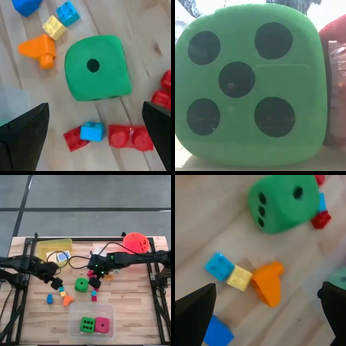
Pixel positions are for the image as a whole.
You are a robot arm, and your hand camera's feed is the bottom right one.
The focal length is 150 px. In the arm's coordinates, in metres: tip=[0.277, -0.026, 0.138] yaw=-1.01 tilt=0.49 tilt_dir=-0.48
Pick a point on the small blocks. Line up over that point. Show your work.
Small blocks: pixel (267, 293)
Spot straight below the gripper: (223, 266)
Error right in the picture ≈ 0.067 m
Error up in the picture ≈ -0.047 m
Picture right, in the arm's axes = (cos(yaw), sin(yaw)) = (cos(-1.01), sin(-1.01)) = (0.532, -0.847)
Picture up, in the arm's axes = (-sin(yaw), cos(yaw)) = (0.847, 0.532)
Move = error right × picture right + error up × picture up = 0.067 × (0.532, -0.847) + (-0.047) × (0.847, 0.532) = (-0.004, -0.082) m
New position = tip + move = (0.277, -0.026) + (-0.004, -0.082) = (0.273, -0.108) m
Distance to move = √((-0.004)² + (-0.082)²) = 0.082 m
Lined up before moving (within 0.02 m)? 0.082 ≥ 0.02, so no
